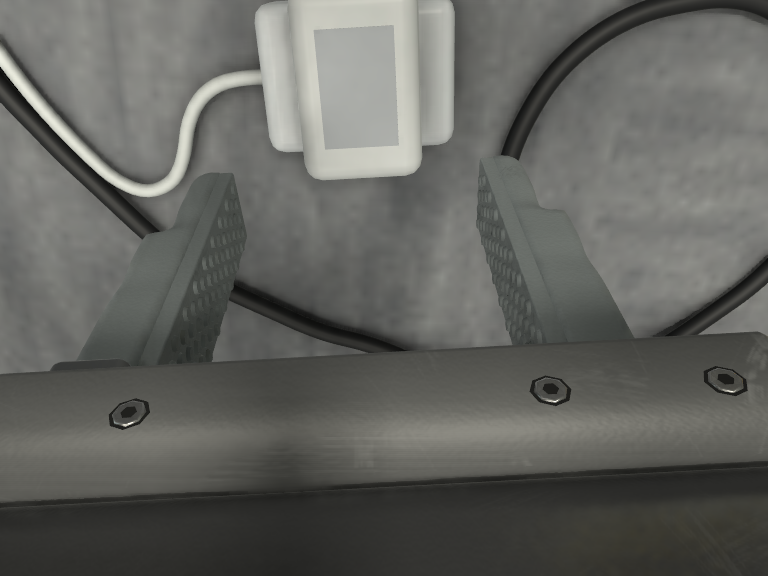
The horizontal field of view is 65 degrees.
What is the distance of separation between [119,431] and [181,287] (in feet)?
0.161

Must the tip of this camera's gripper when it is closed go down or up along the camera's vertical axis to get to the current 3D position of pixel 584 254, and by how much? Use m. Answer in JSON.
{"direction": "down", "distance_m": 0.018}

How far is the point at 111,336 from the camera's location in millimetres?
104

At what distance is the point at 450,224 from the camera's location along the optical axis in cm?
27.0

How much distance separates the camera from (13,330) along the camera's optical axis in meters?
0.291

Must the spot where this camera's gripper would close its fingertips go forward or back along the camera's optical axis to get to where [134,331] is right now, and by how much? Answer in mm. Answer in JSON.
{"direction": "back", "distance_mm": 58}

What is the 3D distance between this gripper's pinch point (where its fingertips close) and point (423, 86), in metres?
0.075

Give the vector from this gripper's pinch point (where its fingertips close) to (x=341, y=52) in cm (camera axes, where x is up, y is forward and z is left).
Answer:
(4.8, 2.2, 0.6)

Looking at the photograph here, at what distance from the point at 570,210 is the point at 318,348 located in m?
0.135

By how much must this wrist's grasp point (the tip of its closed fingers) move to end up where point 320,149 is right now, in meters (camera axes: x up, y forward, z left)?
(0.021, 0.036, 0.014)

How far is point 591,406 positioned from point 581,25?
0.680 ft

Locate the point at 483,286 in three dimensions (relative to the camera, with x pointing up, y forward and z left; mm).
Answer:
(1, 284, -47)

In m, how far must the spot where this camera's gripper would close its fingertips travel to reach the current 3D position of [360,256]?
0.115

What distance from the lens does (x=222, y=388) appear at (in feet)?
0.247

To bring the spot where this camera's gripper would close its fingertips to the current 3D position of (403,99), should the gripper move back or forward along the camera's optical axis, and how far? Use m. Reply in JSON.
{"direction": "forward", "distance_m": 0.029}

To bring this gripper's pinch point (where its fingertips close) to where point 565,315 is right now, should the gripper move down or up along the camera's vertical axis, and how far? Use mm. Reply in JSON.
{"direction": "down", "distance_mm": 29}

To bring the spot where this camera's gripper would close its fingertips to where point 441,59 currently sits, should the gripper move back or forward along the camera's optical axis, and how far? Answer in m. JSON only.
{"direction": "forward", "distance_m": 0.051}

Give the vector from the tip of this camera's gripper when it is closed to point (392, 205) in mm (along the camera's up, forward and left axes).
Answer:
(12, 104, -10)

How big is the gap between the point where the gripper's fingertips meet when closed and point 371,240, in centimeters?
11.1

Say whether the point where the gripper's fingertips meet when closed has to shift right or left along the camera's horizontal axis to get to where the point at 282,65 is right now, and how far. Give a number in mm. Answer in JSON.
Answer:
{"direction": "left", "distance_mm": 29}
